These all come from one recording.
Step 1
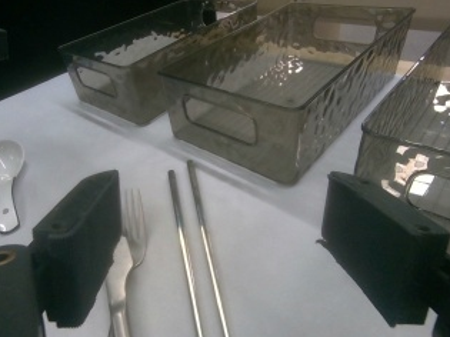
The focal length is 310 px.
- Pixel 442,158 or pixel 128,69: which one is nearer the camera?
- pixel 442,158
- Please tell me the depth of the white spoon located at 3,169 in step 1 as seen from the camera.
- 311 mm
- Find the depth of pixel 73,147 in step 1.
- 347 mm
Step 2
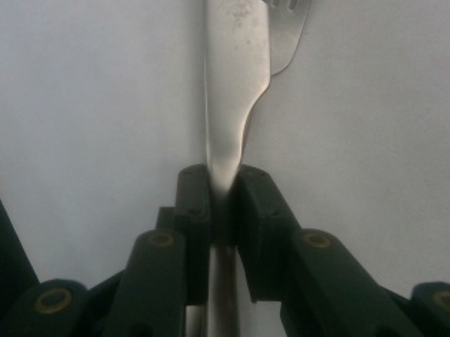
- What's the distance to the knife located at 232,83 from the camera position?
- 87 mm
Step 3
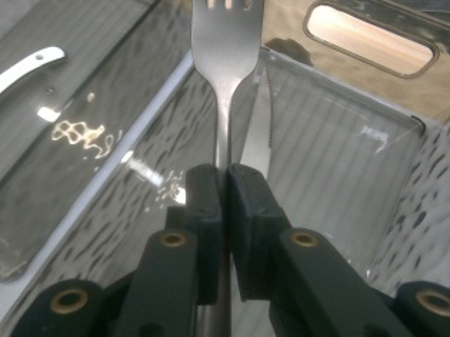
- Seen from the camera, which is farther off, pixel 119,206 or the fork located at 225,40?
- pixel 119,206
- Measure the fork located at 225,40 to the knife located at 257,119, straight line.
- 152 mm
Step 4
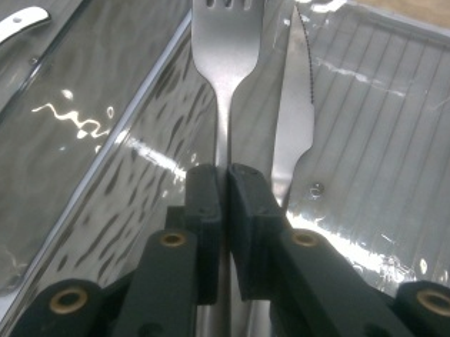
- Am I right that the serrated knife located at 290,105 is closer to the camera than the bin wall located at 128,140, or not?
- no
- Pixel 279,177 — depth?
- 173 mm
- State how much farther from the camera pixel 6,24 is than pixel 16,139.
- 75 mm
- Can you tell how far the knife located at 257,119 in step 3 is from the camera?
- 241 mm
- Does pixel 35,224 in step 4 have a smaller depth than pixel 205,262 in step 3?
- no
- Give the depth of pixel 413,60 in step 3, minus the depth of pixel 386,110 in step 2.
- 102 mm
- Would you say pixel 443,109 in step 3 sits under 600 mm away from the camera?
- yes
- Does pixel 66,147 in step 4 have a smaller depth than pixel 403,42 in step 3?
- yes
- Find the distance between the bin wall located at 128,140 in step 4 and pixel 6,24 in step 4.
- 158 mm
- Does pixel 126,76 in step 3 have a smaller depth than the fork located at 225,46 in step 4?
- no
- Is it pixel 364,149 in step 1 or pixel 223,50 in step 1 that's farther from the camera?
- pixel 223,50 in step 1
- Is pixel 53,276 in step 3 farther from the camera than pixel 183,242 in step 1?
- no
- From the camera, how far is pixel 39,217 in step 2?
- 112 mm
